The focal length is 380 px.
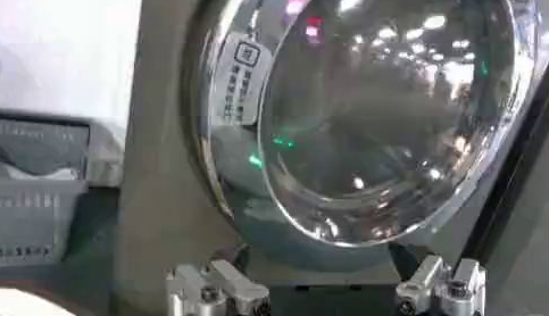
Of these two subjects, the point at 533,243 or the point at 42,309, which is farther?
the point at 533,243

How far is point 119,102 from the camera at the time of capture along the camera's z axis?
3.638ft

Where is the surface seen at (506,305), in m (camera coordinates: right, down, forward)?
(0.521, 0.331, 0.788)

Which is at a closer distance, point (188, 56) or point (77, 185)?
point (188, 56)

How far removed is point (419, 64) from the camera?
20.92 inches

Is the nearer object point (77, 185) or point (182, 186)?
point (182, 186)

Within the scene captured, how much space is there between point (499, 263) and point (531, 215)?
12.1cm

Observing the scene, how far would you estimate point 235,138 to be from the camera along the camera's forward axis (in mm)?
410

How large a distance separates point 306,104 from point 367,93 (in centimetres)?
9.4

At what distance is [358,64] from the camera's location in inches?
20.20

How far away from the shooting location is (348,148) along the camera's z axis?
0.554m

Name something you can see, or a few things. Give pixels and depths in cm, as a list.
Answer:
- grey crate (10, 186): 69.8 cm

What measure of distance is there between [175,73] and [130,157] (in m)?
0.130

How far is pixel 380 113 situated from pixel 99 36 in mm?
808

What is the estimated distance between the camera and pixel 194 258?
0.573 meters

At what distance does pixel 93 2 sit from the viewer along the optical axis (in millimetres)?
981

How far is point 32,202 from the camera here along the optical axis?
0.736 m

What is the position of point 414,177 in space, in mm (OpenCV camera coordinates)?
(228, 32, 592)
